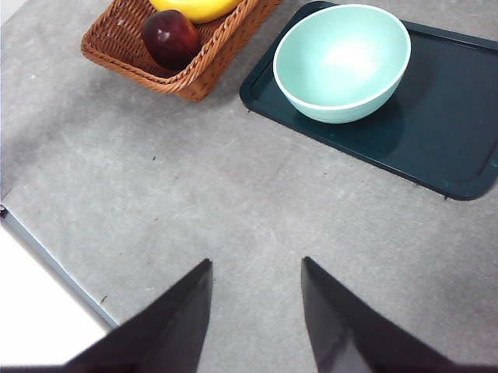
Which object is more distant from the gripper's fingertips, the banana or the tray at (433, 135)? The banana
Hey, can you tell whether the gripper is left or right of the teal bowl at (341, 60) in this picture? Left
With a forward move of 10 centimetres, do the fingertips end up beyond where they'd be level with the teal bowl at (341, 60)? No
